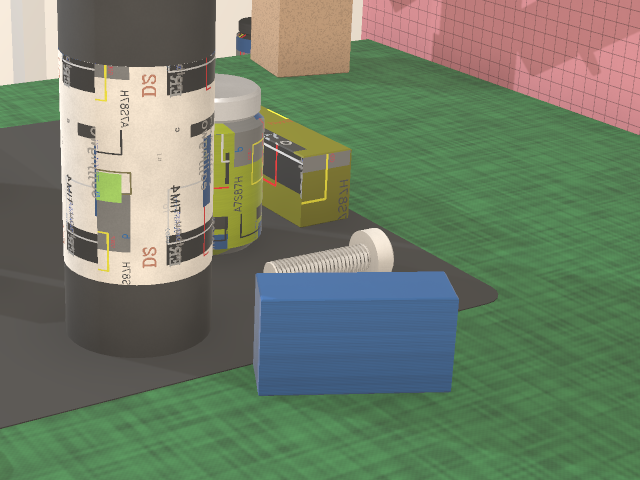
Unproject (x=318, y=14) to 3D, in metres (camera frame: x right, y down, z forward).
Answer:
(-0.001, -0.197, 1.199)

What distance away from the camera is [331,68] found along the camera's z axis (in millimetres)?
1223

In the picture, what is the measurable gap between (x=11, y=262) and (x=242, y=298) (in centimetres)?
14.1

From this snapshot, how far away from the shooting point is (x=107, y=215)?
66.2cm

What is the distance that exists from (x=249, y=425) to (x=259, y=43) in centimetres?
65.8

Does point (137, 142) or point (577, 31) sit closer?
point (137, 142)

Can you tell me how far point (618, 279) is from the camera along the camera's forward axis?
0.813m

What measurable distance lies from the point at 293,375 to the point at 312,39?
599mm

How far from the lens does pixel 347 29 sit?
1215 mm

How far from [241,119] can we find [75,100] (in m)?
0.159

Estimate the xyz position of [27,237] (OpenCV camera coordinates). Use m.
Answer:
(-0.178, -0.002, 0.833)

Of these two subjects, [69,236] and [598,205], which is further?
[598,205]

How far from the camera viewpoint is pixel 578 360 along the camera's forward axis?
0.710 meters

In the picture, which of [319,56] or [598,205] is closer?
[598,205]

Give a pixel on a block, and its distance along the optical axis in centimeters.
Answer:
(354, 333), 65.2 centimeters

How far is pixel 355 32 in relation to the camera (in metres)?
3.695

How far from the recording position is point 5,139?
100.8cm

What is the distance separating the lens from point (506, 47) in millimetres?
1198
